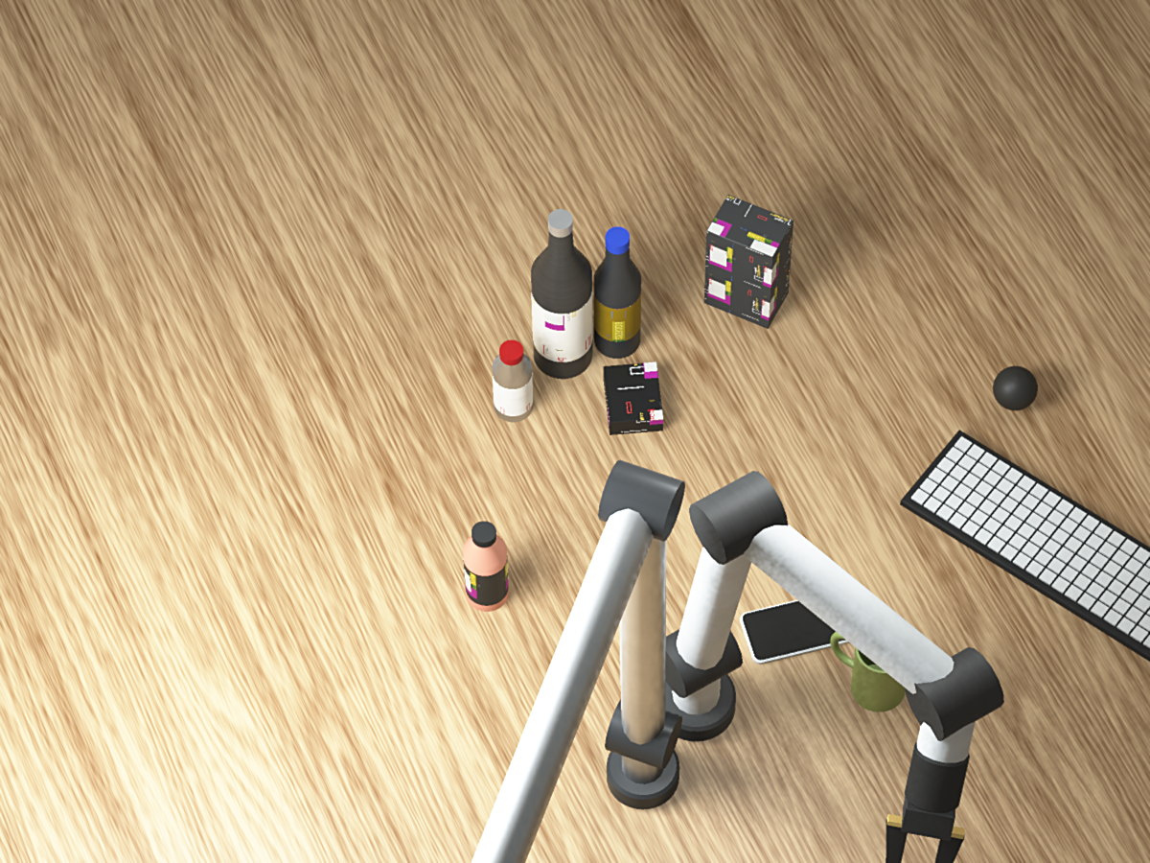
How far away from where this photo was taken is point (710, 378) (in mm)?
4891

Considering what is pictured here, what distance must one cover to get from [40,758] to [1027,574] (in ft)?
4.011

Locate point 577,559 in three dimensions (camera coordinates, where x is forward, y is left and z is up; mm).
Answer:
(4753, -3, -158)

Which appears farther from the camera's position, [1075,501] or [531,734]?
[1075,501]

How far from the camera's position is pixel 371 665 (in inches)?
184.14

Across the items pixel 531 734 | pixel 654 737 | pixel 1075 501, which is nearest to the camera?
pixel 531 734

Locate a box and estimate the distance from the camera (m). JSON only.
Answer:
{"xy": [747, 261], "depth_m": 4.824}

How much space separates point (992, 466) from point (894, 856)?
710mm

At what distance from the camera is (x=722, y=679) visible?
4624 mm

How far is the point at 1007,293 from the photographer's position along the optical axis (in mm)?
4956

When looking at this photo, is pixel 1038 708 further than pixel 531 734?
Yes

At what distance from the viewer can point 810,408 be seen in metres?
4.866

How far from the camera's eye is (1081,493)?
4.798 m

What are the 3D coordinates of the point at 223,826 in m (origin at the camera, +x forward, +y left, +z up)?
(4.566, 0.417, -0.469)

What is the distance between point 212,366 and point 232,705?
0.489 meters

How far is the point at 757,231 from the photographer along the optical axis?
15.782 ft

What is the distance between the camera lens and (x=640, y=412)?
482.8 centimetres

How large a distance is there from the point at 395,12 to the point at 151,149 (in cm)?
38.9
